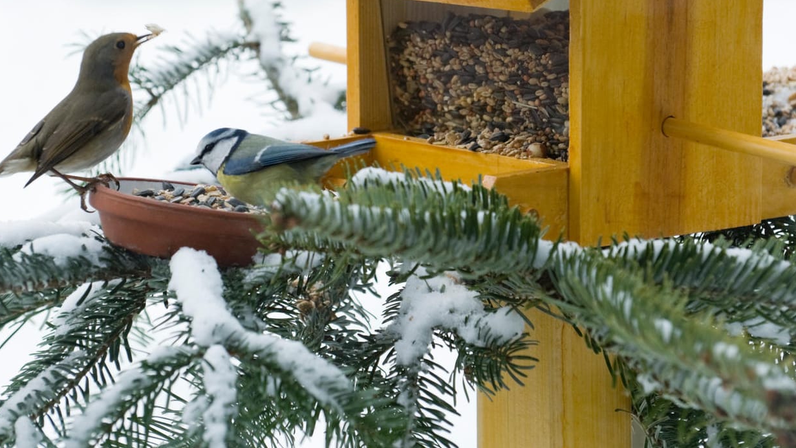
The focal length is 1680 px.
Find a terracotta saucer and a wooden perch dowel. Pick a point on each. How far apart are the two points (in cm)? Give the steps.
Terracotta saucer: at (173, 224), depth: about 81.4 cm
Wooden perch dowel: at (760, 146), depth: about 82.1 cm
Offset across the image: about 28.9 cm
Depth offset = 82.1 - 81.4 = 0.7 cm
Total distance = sqrt(offset across the image^2 + depth offset^2) = sqrt(28.9^2 + 0.7^2) = 28.9 cm
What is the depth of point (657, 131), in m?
0.882
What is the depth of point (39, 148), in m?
0.969
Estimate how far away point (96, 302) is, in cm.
84.2
